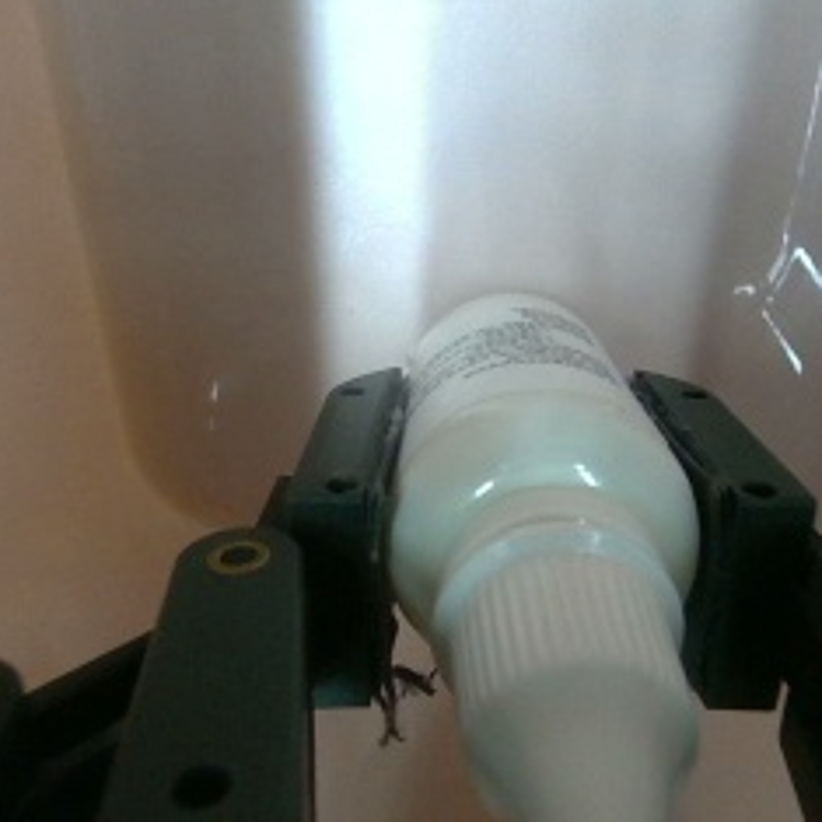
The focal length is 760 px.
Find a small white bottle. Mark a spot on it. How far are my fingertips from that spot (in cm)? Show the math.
Where the fingertips would meet: at (499, 446), depth: about 11.2 cm
Small white bottle: at (547, 515), depth: about 6.9 cm
Ahead = object depth - fingertip depth = 6.9 - 11.2 = -4.3 cm
Right of the fingertips: about 0.1 cm
Down from the fingertips: about 0.4 cm
Total distance = sqrt(ahead^2 + right^2 + down^2) = sqrt((-4.3)^2 + 0.1^2 + 0.4^2) = 4.3 cm
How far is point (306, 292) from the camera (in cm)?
11.8
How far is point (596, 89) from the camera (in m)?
0.101
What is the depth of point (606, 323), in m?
0.118
